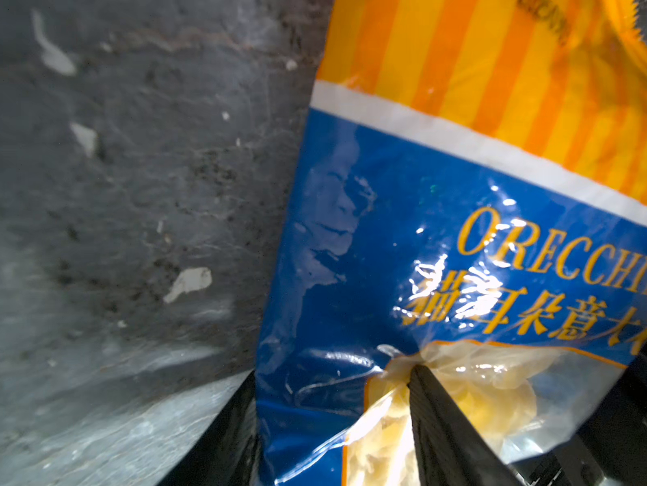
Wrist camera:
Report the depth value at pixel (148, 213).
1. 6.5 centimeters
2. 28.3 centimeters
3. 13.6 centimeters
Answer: 1
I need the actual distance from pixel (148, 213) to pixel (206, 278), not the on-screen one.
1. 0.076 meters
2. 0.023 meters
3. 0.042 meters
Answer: 2
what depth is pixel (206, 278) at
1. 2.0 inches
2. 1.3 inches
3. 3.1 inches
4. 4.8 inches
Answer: 3
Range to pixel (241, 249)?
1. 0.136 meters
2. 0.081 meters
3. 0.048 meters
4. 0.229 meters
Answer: 2
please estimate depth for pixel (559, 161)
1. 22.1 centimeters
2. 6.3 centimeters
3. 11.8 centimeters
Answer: 2
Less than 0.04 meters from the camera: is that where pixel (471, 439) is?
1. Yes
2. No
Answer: 2
